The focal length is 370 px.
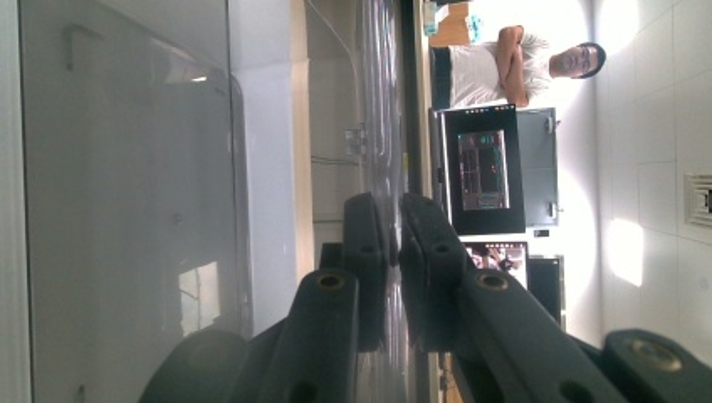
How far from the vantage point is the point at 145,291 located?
0.200 meters

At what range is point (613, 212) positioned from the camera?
3.444 m

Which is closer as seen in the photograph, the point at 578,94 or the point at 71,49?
the point at 71,49

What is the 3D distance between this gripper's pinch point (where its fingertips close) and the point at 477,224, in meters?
1.662

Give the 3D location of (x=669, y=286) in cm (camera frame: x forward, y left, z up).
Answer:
(278.3, -241.2, -65.8)

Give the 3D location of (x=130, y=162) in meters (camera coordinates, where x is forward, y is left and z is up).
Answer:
(0.195, 0.121, 0.021)

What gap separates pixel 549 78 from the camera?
202.1cm

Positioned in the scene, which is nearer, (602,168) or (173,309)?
(173,309)

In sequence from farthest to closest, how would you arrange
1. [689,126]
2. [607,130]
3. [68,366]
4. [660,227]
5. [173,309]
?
[607,130] → [660,227] → [689,126] → [173,309] → [68,366]

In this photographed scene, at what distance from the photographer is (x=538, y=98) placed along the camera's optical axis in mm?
2125

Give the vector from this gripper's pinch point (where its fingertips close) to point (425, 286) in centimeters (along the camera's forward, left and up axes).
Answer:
(-3.6, -0.6, -1.1)

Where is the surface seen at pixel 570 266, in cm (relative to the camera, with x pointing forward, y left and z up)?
(388.1, -229.7, -70.0)

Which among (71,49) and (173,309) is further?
(173,309)

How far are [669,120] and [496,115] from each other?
1985 mm

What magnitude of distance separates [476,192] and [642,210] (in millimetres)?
2288

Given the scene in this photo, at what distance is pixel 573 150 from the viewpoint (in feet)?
12.380

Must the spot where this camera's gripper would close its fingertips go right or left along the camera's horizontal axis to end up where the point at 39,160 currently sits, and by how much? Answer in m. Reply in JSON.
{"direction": "left", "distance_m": 0.141}

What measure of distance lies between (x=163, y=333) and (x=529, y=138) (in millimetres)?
4259

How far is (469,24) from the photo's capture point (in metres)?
3.658

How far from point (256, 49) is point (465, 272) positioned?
12.50 inches

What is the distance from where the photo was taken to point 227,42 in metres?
0.286

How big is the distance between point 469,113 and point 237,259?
1608 mm

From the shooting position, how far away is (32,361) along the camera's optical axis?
0.146 metres

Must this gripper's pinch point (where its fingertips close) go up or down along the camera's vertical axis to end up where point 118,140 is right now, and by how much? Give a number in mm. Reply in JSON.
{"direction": "up", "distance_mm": 38}

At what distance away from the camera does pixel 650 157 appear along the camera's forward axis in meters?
2.893

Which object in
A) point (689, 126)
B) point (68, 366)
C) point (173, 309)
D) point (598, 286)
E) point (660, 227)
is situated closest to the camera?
point (68, 366)

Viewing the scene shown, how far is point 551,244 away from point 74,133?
14.574 ft
